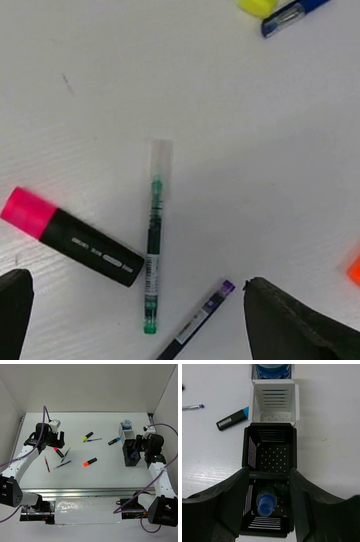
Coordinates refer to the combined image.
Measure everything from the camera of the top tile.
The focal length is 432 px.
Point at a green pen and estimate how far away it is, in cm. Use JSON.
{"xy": [153, 235], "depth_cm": 31.2}
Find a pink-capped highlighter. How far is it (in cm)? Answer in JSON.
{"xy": [71, 235], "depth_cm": 30.0}
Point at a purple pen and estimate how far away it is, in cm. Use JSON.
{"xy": [170, 353], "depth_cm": 31.5}
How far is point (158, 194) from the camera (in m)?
0.314
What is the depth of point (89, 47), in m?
0.313
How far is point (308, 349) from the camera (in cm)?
8.7
